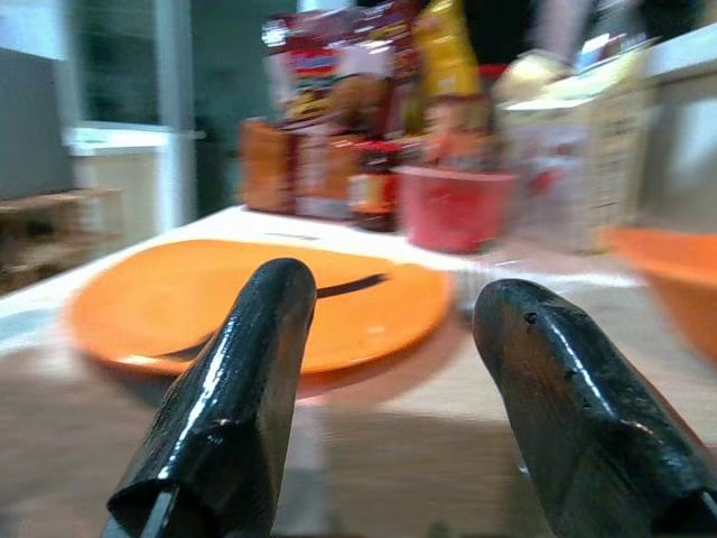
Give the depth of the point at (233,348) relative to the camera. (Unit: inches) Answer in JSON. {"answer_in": 2.6}
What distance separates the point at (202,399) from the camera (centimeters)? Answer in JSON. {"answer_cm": 5.9}
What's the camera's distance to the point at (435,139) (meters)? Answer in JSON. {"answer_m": 0.506}
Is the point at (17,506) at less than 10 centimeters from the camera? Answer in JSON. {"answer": false}
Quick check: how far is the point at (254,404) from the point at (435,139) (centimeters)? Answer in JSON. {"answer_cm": 48.4}
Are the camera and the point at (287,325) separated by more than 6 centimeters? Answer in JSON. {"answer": true}
